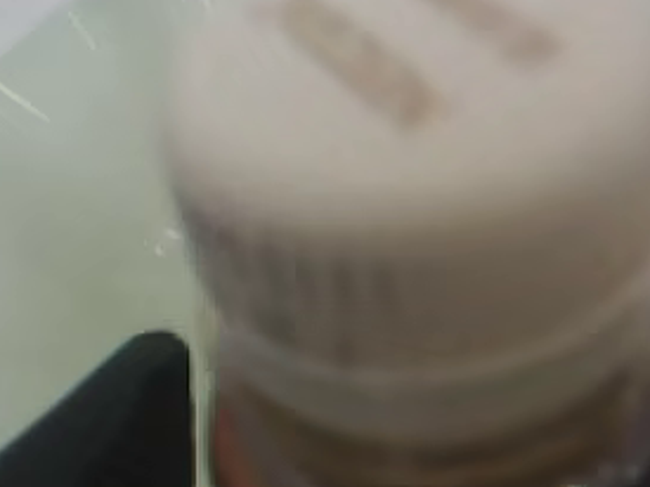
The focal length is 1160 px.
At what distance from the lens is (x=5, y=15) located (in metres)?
0.455

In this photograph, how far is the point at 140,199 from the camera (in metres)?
0.312

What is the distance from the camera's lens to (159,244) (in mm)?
312

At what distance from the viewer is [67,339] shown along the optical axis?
10.68 inches

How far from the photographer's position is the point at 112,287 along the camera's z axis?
0.964ft

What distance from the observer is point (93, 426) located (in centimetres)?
10.1

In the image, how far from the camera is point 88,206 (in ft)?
0.986

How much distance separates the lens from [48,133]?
0.302 meters

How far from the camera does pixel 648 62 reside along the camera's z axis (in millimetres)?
292
